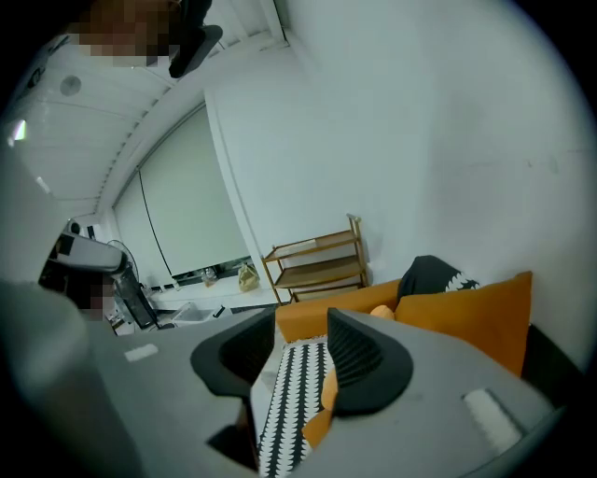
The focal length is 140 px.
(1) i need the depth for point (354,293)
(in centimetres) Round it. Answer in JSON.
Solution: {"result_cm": 55}
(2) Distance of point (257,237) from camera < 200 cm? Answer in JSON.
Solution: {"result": true}
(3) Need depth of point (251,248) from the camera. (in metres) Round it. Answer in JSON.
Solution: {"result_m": 1.26}
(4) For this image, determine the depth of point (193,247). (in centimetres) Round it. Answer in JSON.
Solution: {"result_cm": 156}
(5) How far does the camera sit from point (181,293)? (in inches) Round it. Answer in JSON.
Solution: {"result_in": 66}
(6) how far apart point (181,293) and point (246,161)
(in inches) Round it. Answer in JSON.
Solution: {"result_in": 80}
